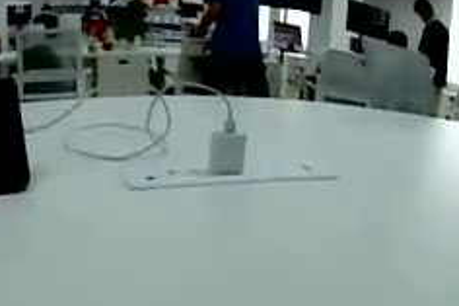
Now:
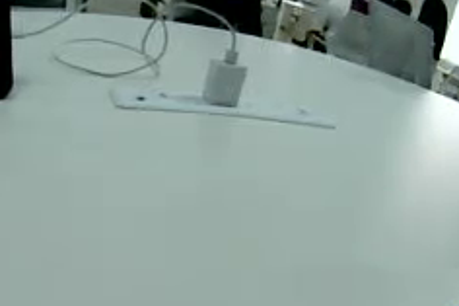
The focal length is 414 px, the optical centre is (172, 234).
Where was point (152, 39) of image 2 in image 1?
[156, 118]
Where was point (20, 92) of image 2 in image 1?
[38, 183]
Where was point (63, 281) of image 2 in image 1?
out of view
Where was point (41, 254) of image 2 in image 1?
out of view
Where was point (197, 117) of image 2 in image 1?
[205, 189]
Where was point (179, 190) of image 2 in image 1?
[191, 261]
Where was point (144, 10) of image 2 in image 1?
[153, 84]
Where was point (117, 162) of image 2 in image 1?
[132, 242]
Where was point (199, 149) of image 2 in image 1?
[208, 219]
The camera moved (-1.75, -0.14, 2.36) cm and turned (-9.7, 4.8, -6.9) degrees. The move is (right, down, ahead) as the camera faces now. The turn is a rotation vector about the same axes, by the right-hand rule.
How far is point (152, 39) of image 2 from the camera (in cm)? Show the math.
Match in image 1: (156, 118)
Lens distortion: too large to triangulate
Estimated depth ≈ 70.7 cm
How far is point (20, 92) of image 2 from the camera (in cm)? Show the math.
Match in image 1: (38, 183)
Lens distortion: too large to triangulate
Estimated depth ≈ 40.4 cm
